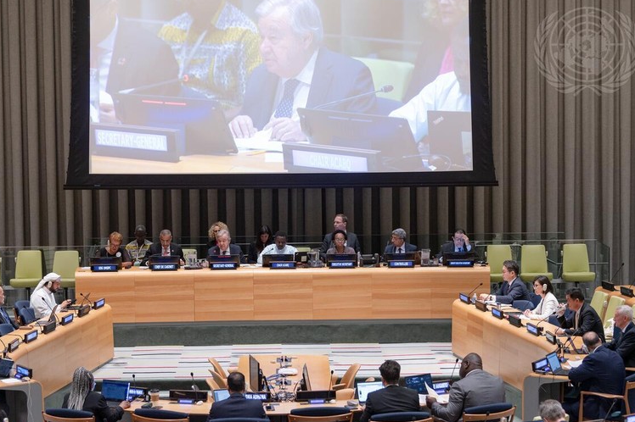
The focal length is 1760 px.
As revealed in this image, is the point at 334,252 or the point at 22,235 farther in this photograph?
the point at 22,235

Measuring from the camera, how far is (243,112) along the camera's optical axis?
27436 mm

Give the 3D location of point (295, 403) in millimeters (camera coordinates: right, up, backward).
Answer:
(-187, -1606, -14655)

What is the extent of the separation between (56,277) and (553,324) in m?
6.05

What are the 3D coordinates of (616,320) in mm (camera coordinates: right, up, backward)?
(2746, -1009, -16178)

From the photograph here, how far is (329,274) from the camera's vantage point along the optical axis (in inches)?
896

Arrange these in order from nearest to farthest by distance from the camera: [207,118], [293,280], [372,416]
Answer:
[372,416] → [293,280] → [207,118]

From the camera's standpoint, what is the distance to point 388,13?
27.8 metres

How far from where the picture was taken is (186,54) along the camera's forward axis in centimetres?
2761

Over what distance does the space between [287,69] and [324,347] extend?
6.26 metres

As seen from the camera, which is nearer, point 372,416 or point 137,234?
point 372,416

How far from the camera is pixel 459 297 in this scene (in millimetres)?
21988

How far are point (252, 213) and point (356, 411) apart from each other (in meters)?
16.6

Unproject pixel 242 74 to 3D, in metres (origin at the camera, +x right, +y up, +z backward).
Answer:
(-1.18, 2.14, -27.56)

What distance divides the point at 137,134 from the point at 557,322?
10.1 metres

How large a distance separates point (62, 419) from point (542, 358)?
506cm

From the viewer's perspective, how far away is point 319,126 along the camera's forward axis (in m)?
27.3

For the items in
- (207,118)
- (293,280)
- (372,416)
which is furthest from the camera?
(207,118)

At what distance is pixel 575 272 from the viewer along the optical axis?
2663 cm

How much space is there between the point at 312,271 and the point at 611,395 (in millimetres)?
8451

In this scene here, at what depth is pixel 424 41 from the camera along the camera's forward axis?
91.2 feet

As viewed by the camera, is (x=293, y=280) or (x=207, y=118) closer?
(x=293, y=280)

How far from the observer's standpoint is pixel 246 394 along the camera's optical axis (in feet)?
47.0
